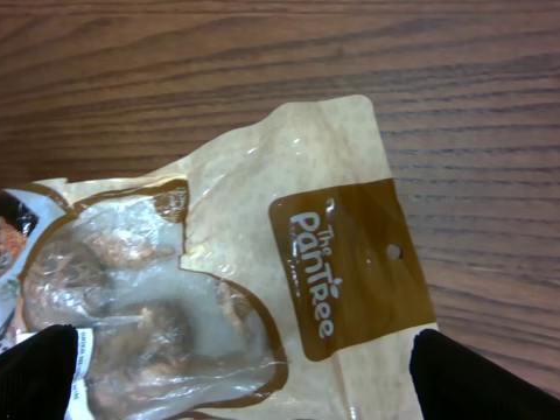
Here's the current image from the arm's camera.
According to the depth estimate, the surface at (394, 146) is 19.0 cm from the camera.
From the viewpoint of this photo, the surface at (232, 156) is 18.1 cm away.
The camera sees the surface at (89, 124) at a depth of 21.4 cm.
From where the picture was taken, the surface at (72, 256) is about 18.6 cm away.
